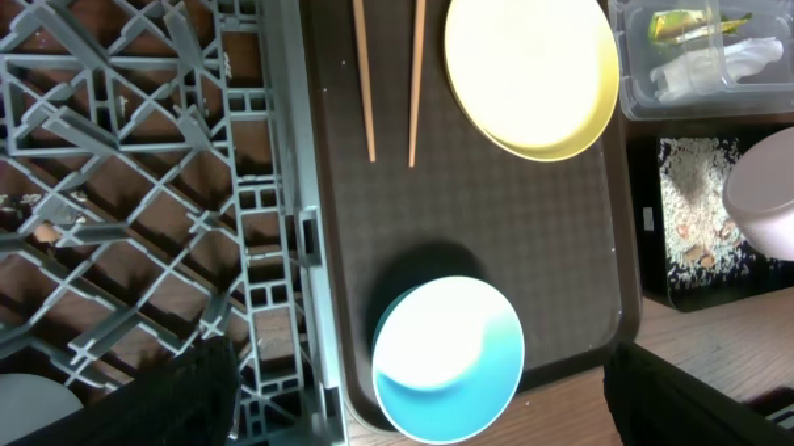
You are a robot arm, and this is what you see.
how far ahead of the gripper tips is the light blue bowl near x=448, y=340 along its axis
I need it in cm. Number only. 19.7
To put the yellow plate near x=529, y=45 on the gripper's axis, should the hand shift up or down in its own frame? up
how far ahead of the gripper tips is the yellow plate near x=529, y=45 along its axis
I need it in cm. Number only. 35.0
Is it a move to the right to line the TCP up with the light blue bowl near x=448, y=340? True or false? True
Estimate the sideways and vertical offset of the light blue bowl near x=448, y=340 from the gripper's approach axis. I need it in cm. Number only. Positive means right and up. 2.1, -17.7
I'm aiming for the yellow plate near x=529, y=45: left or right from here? right
